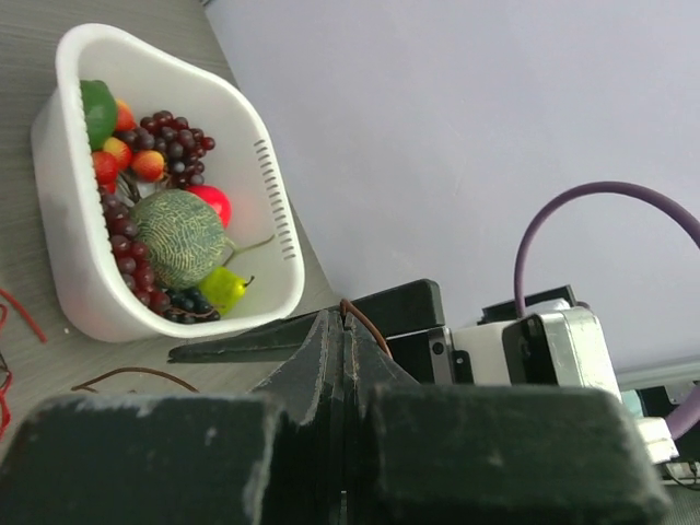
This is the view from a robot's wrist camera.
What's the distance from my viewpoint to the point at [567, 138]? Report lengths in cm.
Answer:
70.6
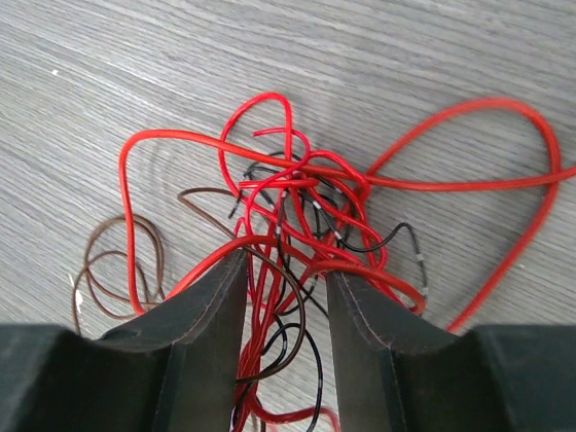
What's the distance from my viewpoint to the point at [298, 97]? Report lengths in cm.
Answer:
16.8
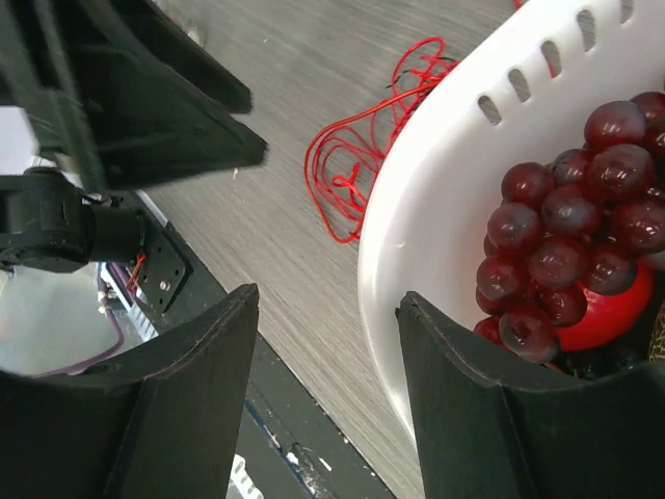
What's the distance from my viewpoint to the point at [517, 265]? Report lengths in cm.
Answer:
16.2
